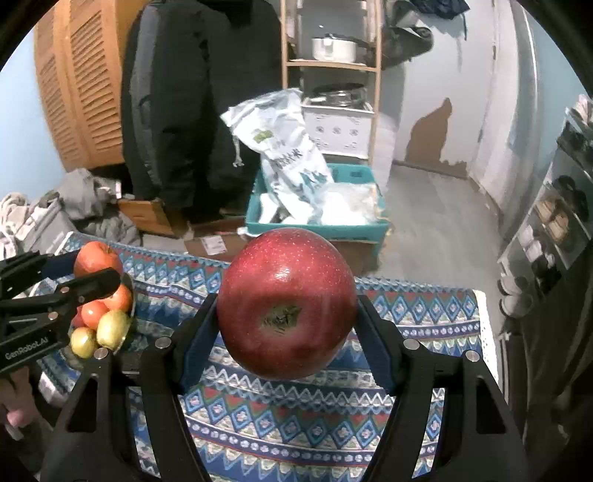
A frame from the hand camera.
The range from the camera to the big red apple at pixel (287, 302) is 3.3 inches.
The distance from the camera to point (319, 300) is 3.3 inches.
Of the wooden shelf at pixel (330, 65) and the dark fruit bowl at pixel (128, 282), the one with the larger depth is the wooden shelf.
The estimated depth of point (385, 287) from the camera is 14.2 inches.
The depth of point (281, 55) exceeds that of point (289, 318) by 19.8 inches.
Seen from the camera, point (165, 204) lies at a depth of 25.2 inches.
